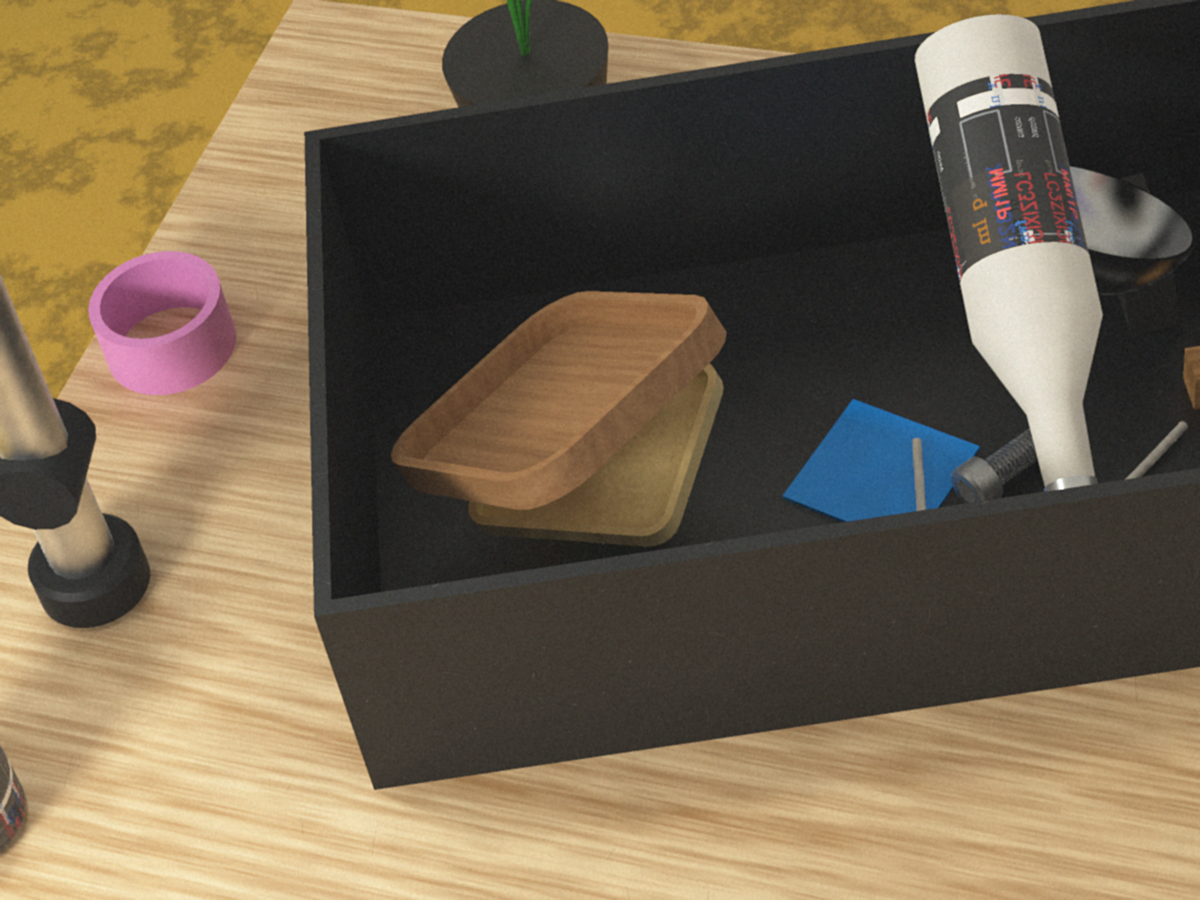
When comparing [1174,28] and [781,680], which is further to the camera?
[1174,28]

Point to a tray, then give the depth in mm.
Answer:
(558,397), 1550 mm

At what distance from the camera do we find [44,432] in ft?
4.99

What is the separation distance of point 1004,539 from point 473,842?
13.99 inches

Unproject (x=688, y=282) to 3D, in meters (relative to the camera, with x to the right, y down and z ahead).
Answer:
(0.061, -0.115, 1.763)

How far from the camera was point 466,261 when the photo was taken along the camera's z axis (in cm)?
174.8

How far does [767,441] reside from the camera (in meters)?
1.66

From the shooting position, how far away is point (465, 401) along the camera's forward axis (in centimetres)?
160.6

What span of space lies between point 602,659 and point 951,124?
376 mm

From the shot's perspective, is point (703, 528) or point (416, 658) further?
point (703, 528)

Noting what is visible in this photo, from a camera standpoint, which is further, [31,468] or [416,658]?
[31,468]

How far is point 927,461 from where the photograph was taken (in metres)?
1.63

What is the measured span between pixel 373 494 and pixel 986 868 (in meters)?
0.47

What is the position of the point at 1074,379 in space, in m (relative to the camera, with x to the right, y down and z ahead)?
(0.269, -0.040, 1.458)

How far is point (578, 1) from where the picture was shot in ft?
9.79

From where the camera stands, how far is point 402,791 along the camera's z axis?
1.52 metres

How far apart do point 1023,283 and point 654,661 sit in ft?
0.98

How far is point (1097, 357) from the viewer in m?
1.67
